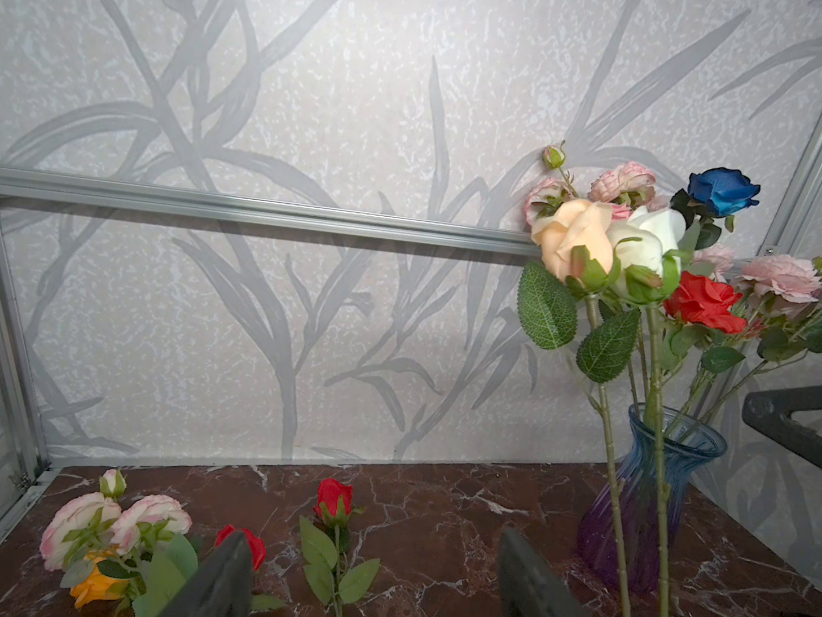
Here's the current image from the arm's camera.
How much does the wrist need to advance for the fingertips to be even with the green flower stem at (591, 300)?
17.9 centimeters.
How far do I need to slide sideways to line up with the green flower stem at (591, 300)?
15.2 centimeters to the right.
